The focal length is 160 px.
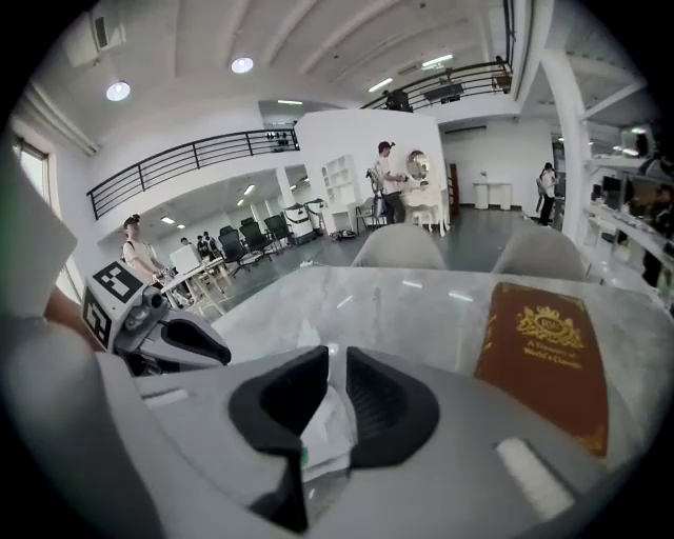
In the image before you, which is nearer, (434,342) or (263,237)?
(434,342)

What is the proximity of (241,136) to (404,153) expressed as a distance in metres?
4.547

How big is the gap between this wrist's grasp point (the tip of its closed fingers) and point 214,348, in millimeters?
184

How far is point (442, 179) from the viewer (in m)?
2.333

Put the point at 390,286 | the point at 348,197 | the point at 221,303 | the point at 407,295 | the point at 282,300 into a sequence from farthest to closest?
the point at 348,197 → the point at 221,303 → the point at 282,300 → the point at 390,286 → the point at 407,295

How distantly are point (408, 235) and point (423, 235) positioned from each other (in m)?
0.059

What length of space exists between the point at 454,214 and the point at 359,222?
260.7 cm

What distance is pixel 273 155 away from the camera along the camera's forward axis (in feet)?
13.122

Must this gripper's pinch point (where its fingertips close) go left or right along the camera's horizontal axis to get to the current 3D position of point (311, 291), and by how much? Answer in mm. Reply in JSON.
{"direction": "left", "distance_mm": 67}

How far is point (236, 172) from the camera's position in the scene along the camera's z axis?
3486 millimetres

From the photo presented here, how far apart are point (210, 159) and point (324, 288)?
17.407 ft

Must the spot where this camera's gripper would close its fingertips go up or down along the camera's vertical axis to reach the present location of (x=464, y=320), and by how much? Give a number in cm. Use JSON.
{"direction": "down", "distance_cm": 3.5}

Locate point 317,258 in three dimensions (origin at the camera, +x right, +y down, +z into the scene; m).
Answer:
(-0.392, -0.188, 3.016)

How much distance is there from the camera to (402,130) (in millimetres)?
2340

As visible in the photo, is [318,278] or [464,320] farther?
[318,278]

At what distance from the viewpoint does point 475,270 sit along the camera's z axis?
147.0cm

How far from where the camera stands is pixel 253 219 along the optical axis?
3.834m

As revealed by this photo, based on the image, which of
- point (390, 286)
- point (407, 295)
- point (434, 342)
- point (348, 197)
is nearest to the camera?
point (434, 342)

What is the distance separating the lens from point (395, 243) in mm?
579

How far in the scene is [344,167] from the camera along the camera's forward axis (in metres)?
3.507

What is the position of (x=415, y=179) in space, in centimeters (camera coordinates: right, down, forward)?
(151.8, -173.9, 268.1)

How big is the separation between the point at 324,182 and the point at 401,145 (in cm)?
231.4

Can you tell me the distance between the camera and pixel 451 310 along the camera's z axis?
0.245 meters

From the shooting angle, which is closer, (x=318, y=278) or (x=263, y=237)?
(x=318, y=278)

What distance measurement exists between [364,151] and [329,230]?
2216mm

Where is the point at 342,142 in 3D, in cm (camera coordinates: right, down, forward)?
(12.1, -309.3, 329.3)

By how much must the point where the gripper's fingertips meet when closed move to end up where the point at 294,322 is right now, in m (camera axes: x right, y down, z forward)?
(-0.088, 0.066, 0.221)
